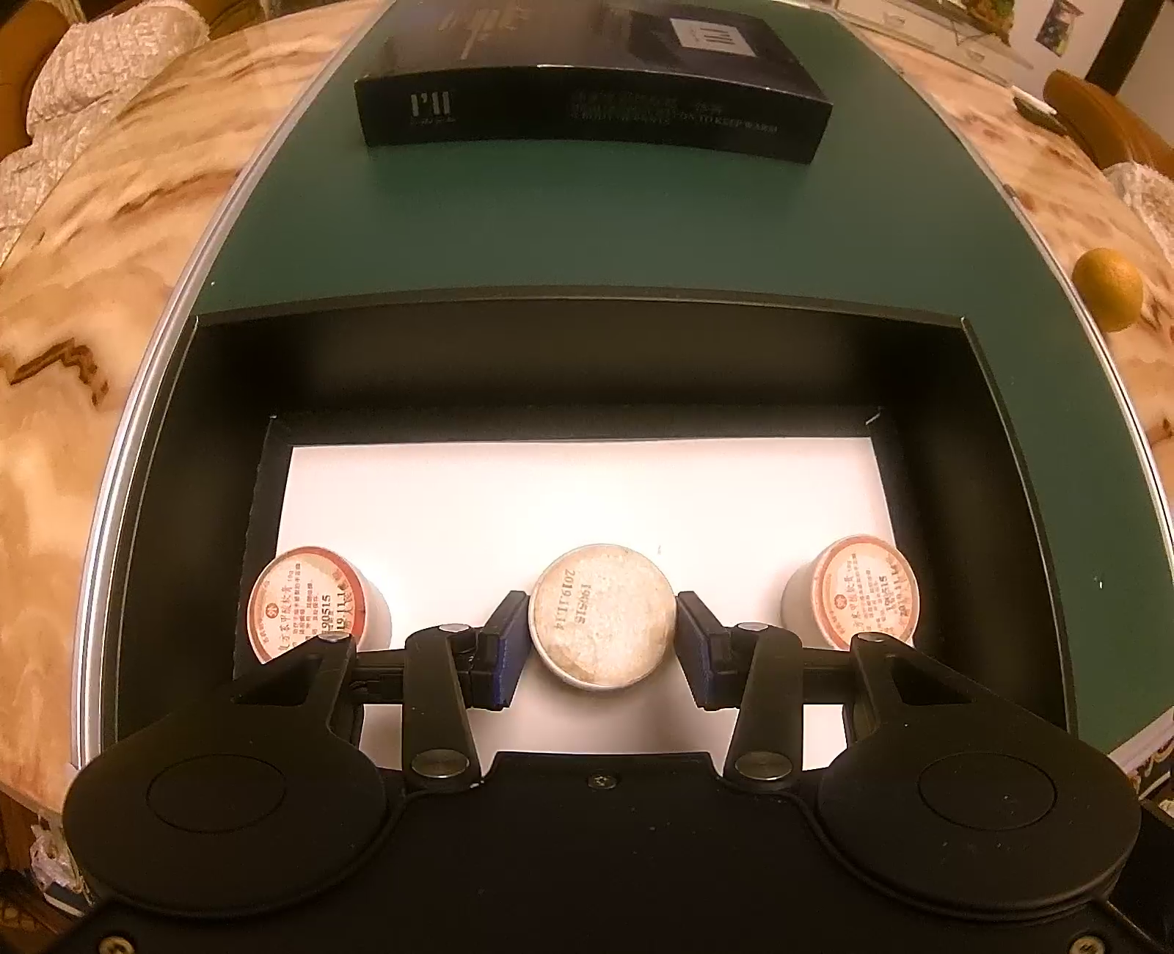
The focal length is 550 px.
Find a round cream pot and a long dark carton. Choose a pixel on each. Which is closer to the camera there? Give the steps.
Round cream pot: pixel (602, 615), depth ≈ 13.5 cm
Long dark carton: pixel (587, 110), depth ≈ 25.4 cm
Depths: 13.5 < 25.4
Closer: round cream pot
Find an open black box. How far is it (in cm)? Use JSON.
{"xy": [579, 366], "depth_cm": 17.3}
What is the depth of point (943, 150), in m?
0.333
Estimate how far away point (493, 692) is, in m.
0.102
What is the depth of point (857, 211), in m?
0.268
